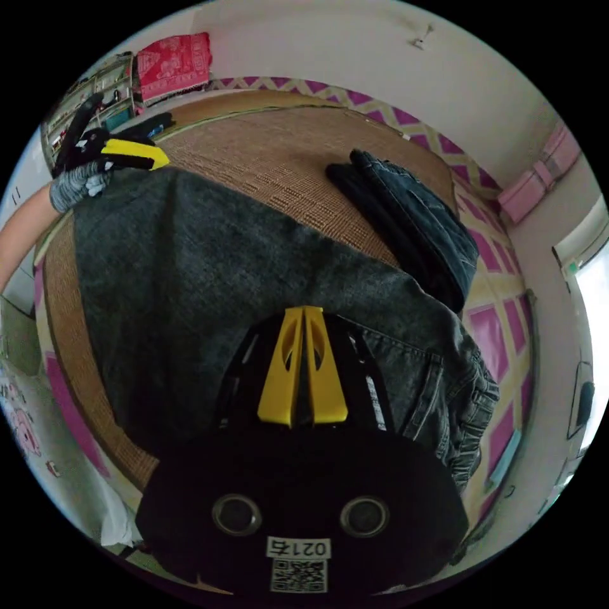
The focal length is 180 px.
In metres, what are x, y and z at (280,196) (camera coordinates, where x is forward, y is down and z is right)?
(0.298, -0.213, -0.051)

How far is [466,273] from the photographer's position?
25.7 centimetres

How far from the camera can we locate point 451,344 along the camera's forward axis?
0.190 m

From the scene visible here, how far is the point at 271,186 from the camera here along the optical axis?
306 mm

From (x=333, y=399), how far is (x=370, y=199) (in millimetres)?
362

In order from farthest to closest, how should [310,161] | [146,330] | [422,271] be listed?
[310,161]
[422,271]
[146,330]

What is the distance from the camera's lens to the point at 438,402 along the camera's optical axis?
0.175 m

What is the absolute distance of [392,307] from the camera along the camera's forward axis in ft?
0.703

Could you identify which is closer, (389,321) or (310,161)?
(389,321)

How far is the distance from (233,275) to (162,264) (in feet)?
0.376

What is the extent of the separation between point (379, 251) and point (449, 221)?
0.255 m

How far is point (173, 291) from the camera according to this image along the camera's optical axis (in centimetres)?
19.0

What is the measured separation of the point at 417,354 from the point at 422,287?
13.2 cm

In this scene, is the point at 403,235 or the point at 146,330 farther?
the point at 403,235

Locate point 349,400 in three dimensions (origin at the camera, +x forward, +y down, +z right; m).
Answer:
(0.064, 0.035, 0.017)

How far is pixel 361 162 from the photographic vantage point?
0.988 ft

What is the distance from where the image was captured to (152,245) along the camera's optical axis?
20.5 centimetres

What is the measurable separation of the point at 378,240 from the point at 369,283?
5.30 inches

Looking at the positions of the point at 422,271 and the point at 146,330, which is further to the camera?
the point at 422,271

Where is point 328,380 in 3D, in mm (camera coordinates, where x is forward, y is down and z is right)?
(71, 29, 9)

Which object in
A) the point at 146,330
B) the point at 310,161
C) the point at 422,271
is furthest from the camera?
the point at 310,161

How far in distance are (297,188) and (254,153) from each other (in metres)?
0.205

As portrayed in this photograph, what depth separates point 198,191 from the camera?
252 millimetres
